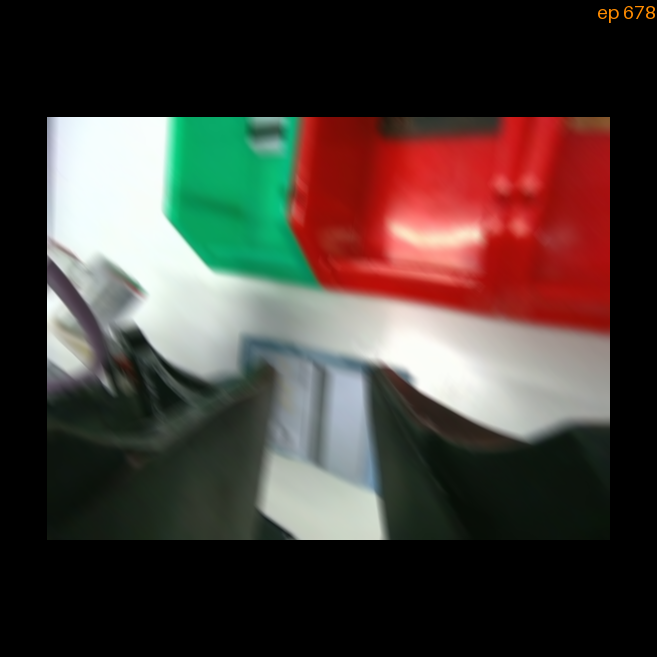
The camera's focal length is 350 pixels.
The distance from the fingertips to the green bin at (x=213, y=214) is 20.7cm.
